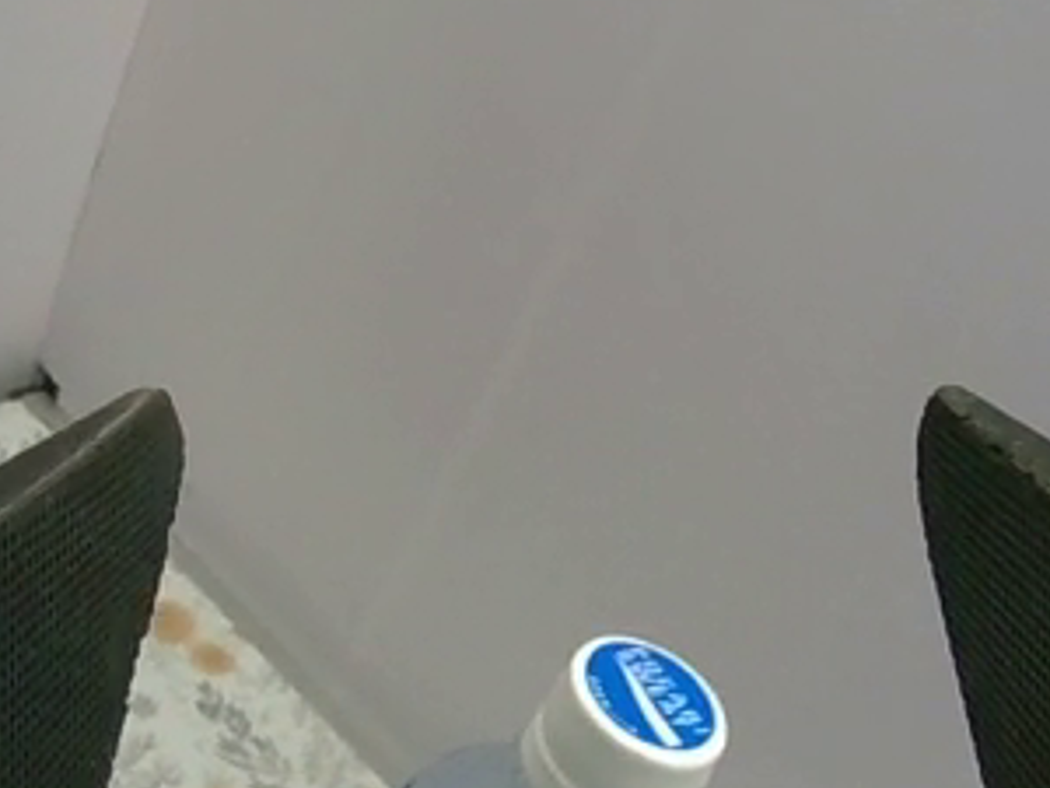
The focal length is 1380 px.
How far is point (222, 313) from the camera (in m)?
0.96
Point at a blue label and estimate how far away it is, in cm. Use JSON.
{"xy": [645, 688], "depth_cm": 23.4}
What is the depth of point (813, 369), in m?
0.71
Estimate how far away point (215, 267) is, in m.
0.96
